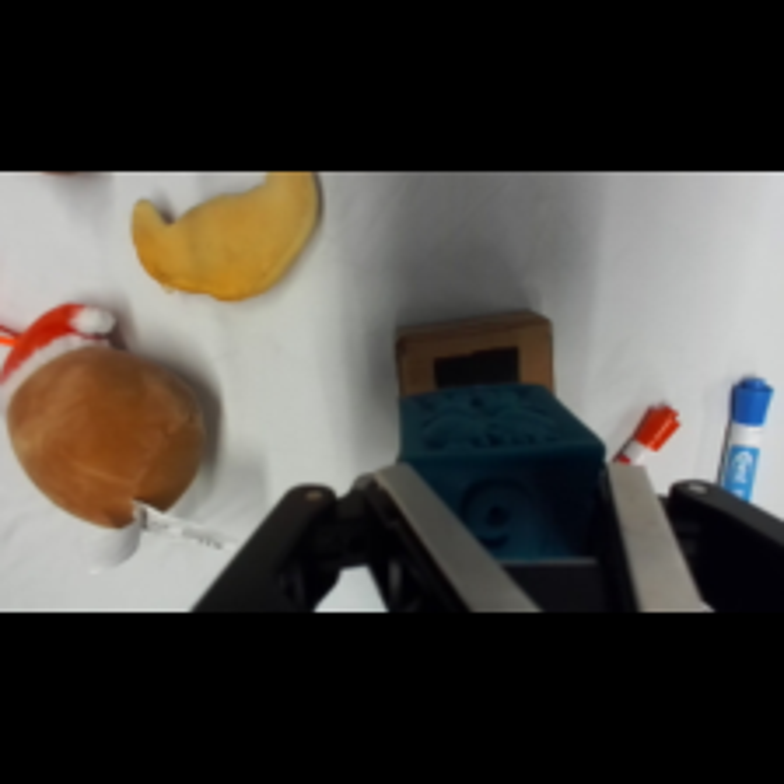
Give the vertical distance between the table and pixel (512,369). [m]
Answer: ~0.043 metres
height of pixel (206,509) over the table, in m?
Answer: ~0.000 metres
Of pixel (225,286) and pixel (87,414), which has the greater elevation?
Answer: pixel (87,414)
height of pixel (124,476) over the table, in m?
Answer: ~0.068 metres
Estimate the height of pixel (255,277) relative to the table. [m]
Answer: ~0.028 metres
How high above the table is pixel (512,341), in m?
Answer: ~0.041 metres
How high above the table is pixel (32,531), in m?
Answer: ~0.000 metres
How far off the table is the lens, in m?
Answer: ~0.269 metres
